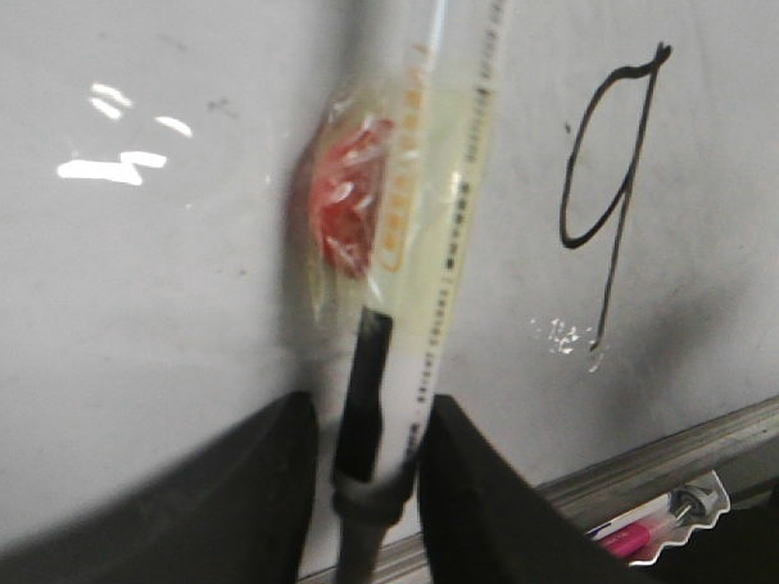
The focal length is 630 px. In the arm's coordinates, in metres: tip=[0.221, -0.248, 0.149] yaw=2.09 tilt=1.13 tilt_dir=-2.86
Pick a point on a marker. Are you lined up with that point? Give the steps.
Marker: pixel (443, 112)
Where the gripper would land if lowered straight down: (366, 439)
Error right in the picture: about -0.014 m (measured in the arm's xy plane; from this camera angle, the point appears right of the landing spot)
Error up in the picture: about 0.032 m
Picture right, in the arm's axes = (cos(yaw), sin(yaw)) = (cos(2.09), sin(2.09)) = (-0.496, 0.868)
Picture up, in the arm's axes = (-sin(yaw), cos(yaw)) = (-0.868, -0.496)
Move = error right * picture right + error up * picture up = -0.014 * (-0.496, 0.868) + 0.032 * (-0.868, -0.496) = (-0.021, -0.028) m
Goal = tip + move = (0.221, -0.248) + (-0.021, -0.028) = (0.200, -0.276) m
Length of the move = sqrt((-0.021)^2 + (-0.028)^2) = 0.035 m
Lined up (within 0.02 m)? 0.035 >= 0.02, so no
